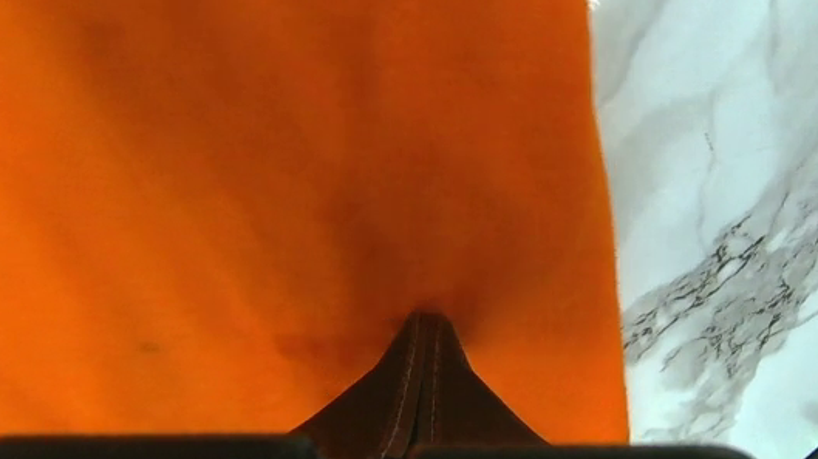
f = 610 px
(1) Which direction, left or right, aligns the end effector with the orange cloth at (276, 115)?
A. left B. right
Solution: A
